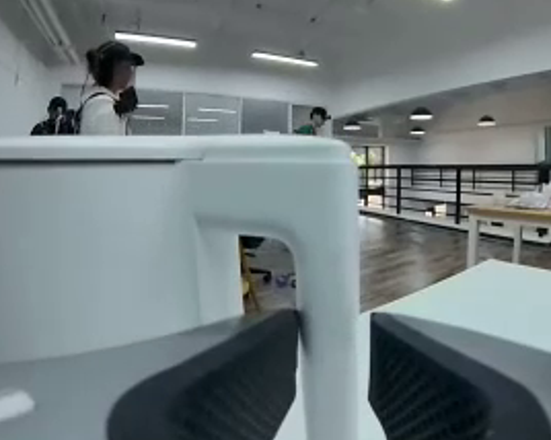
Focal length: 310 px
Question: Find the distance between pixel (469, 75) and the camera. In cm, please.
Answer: 337.7 cm.

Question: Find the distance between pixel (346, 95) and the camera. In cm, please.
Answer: 570.2 cm.

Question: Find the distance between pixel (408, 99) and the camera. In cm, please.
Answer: 444.0 cm.

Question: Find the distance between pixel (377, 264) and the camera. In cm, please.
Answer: 291.4 cm.

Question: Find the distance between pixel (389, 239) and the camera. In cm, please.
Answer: 385.8 cm.

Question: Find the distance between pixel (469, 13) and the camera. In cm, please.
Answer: 312.3 cm.

